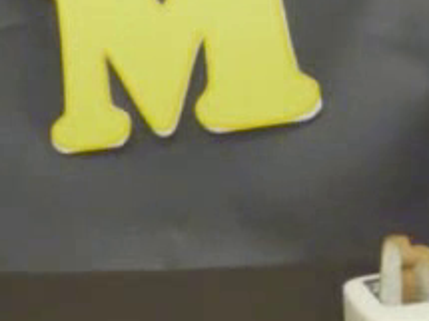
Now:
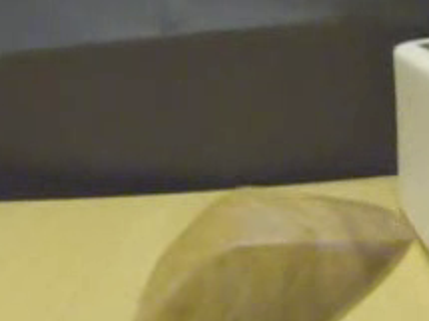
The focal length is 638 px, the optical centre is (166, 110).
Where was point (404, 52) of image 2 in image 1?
[349, 287]
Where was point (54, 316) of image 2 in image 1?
out of view
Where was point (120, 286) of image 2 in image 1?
out of view
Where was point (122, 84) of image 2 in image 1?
[133, 302]
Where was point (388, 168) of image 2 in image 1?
out of view
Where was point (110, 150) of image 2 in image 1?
out of view
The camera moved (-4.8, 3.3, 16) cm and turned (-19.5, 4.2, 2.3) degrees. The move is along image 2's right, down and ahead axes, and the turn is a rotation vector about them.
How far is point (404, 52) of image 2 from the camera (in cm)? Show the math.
Match in image 1: (349, 287)
Lens distortion: too large to triangulate
Depth ≈ 47.3 cm
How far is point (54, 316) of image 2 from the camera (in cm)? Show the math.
Match in image 1: out of view, so can't triangulate
Depth ≈ 43.7 cm
